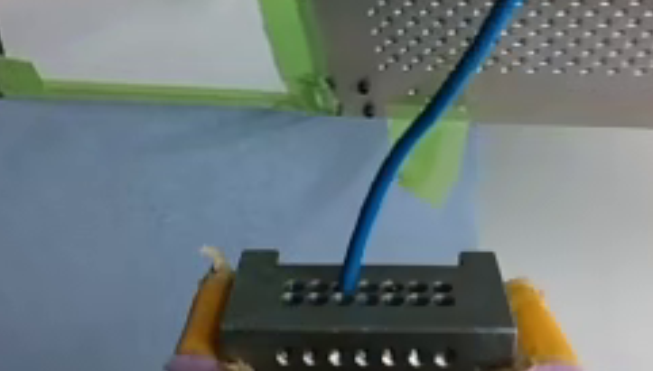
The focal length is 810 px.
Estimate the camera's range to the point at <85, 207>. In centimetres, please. I'd say 90.5 cm.
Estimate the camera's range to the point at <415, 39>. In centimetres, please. I'd say 63.7 cm.
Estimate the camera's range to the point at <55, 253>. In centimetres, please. I'd say 95.0 cm.
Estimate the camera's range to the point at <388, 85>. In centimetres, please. I'd say 68.5 cm.
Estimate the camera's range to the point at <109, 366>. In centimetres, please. I'd say 105.1 cm.
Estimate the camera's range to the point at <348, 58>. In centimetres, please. I'd say 66.8 cm.
